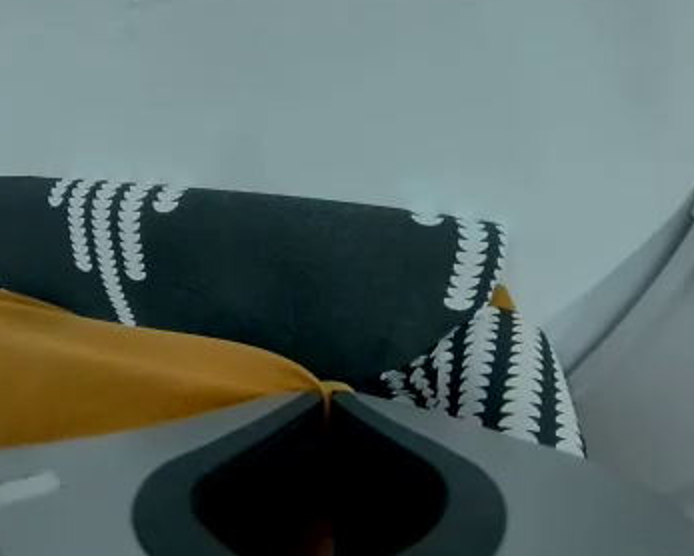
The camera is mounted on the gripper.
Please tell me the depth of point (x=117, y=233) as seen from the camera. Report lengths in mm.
421 mm

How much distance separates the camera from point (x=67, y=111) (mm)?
354 mm

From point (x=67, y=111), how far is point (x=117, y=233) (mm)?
244 mm

